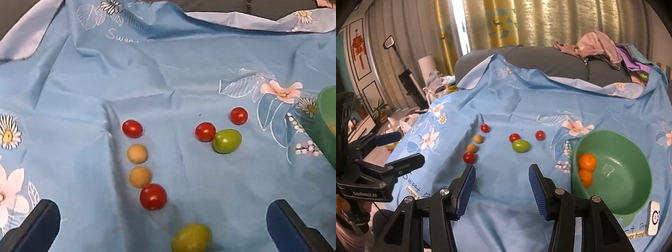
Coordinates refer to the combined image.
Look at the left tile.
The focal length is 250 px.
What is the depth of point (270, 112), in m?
0.383
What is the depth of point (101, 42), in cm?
55.6
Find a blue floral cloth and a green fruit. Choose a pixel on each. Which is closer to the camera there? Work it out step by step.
Blue floral cloth: pixel (166, 76), depth ≈ 45.6 cm
Green fruit: pixel (226, 141), depth ≈ 33.2 cm
Compare the depths: 33.2 < 45.6
Closer to the camera: green fruit
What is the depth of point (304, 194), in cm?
28.3
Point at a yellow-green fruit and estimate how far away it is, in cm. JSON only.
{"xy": [191, 241], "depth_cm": 22.2}
